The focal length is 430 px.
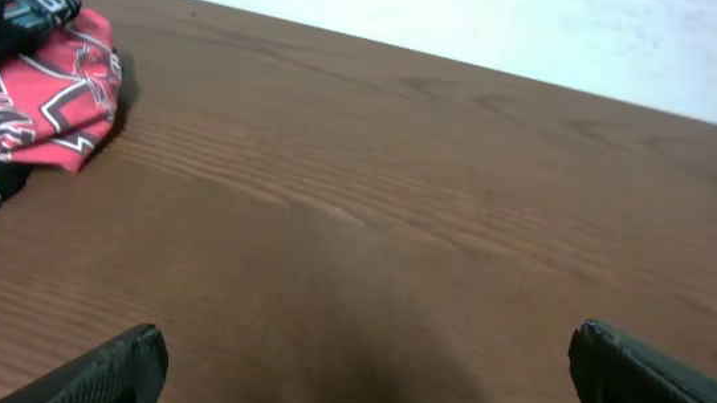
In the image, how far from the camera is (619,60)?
0.542m

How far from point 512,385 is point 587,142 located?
329 millimetres

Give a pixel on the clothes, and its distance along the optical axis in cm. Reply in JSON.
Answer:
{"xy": [28, 80], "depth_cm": 32.0}

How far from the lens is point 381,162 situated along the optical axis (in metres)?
0.394

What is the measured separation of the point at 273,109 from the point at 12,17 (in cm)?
20.8

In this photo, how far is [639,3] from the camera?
496mm

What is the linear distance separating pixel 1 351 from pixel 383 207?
0.821ft

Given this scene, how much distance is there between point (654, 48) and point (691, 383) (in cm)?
60.3

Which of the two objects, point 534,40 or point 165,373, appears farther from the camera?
point 534,40

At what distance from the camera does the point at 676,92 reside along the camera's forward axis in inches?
21.63

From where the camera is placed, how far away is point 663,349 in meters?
0.285

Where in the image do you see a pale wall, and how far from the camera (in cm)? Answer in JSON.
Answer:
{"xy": [541, 20], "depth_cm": 53.3}

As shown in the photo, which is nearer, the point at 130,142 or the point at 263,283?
the point at 263,283

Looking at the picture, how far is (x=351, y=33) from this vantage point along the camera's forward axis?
0.599m

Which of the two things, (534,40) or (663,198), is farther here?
(534,40)

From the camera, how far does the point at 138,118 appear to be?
0.391m

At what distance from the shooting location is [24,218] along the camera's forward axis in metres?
0.293

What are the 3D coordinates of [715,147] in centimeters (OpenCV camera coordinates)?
(43.9, -6.6, 51.2)

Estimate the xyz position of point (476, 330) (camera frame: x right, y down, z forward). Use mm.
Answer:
(76, 83, 276)
